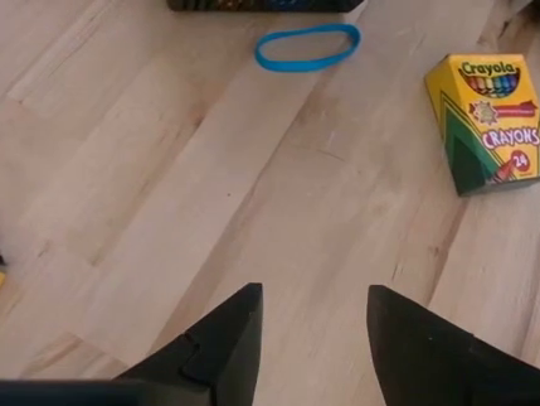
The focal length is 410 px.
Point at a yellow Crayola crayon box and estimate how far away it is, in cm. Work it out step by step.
Position in the image: (497, 143)
Endpoints: (469, 54), (511, 187)
Span in the image = √((511 - 469)² + (187 - 54)²) = 139 px
True span ≈ 9.9 cm
Distance from the camera = focal length · true span / span in the image = 410 · 9.9 / 139 = 29.2 cm
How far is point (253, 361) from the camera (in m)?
0.090
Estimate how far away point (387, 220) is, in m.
0.272
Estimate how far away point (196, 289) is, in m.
0.228
